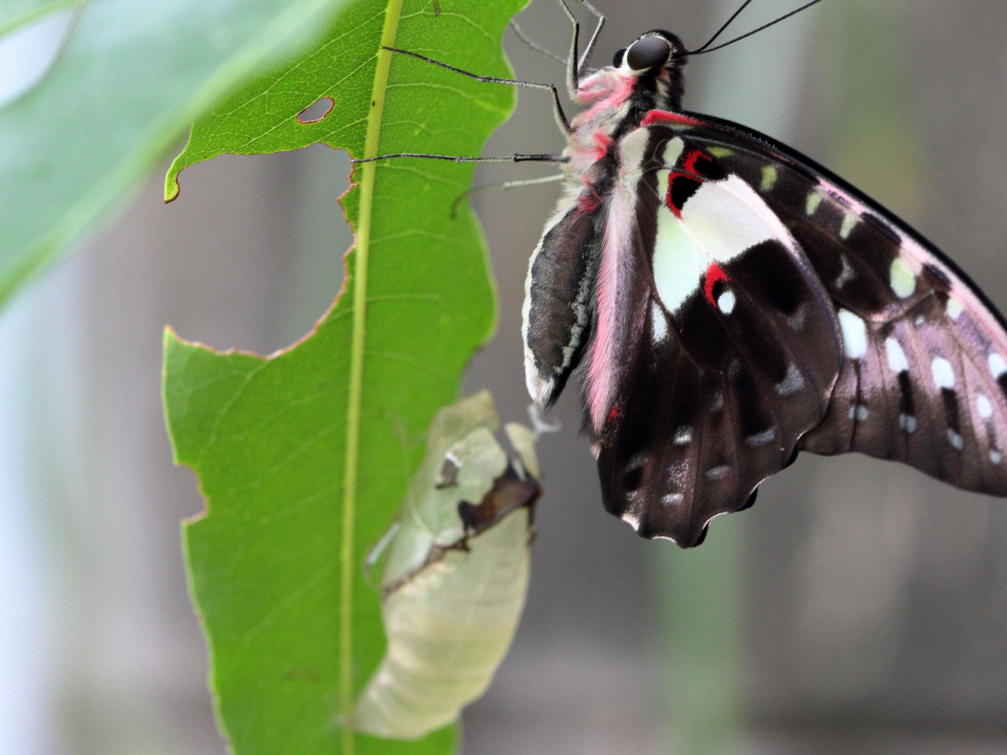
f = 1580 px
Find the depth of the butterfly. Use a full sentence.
The estimated depth of the butterfly from the camera is 11.6 centimetres.

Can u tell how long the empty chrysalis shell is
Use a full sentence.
The estimate for the length of the empty chrysalis shell is 2.6 centimetres.

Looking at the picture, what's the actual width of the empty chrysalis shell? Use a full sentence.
The empty chrysalis shell measures 1.2 centimetres across.

